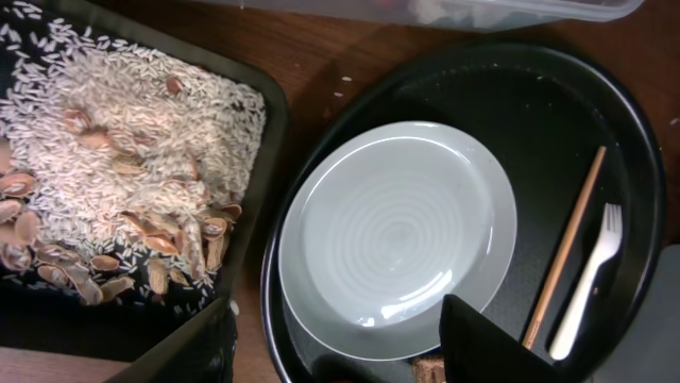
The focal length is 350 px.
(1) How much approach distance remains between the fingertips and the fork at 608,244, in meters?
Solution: 0.196 meters
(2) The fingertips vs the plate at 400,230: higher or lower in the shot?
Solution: Lower
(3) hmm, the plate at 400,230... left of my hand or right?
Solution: Right
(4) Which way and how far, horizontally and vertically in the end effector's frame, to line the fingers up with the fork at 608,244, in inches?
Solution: 9.9 inches right, 4.4 inches down
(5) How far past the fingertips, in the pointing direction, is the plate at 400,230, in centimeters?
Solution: 16.0 centimeters
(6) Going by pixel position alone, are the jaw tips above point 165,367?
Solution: Yes
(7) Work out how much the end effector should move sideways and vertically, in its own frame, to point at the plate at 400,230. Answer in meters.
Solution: 0.047 meters right, 0.074 meters down
